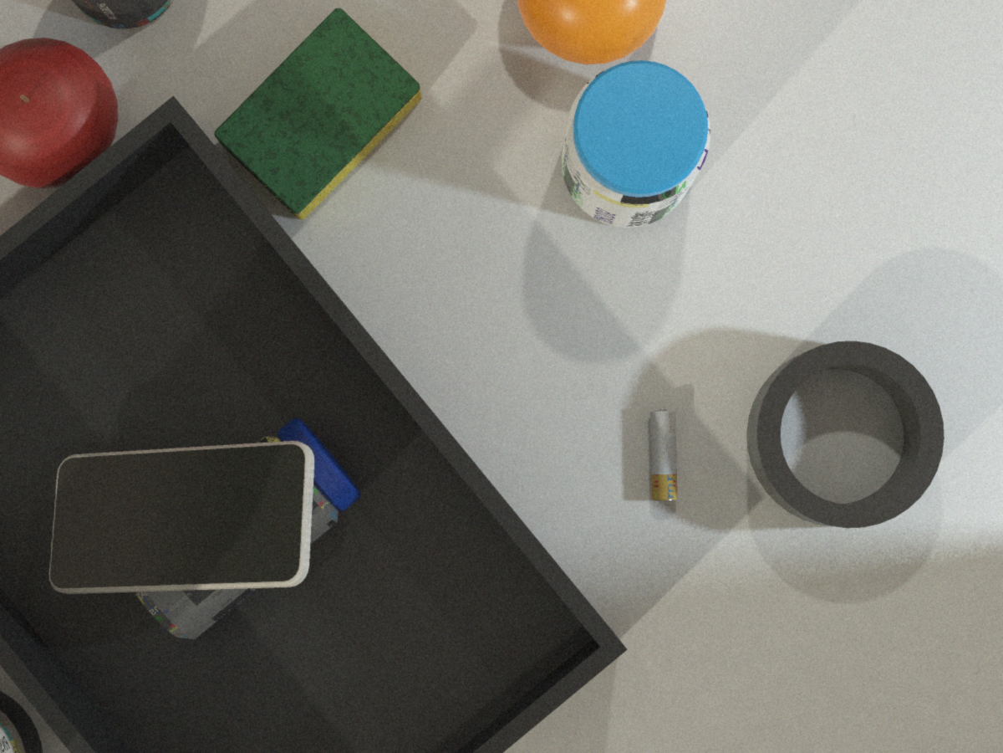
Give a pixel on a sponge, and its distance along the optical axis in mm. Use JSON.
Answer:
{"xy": [319, 114], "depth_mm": 1154}

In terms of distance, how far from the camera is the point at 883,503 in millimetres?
1128

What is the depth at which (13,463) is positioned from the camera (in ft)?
3.853

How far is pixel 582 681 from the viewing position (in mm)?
1096

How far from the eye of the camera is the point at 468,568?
1.171m

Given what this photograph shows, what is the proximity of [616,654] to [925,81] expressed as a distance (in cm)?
37.4

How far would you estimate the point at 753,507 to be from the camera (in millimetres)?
1176

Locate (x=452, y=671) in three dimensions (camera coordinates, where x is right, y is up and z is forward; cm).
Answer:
(-2.7, -16.5, 116.8)

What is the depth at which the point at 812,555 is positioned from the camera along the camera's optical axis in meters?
1.174

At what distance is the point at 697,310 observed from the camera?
1182mm

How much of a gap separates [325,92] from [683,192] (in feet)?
0.681

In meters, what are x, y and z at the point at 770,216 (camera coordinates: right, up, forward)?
(0.153, 0.091, 1.185)

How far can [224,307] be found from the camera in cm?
117.9

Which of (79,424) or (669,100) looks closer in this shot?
(669,100)

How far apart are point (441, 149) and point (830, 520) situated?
0.991 feet

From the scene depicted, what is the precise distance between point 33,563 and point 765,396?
1.374 ft

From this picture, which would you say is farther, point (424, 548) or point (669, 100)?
point (424, 548)
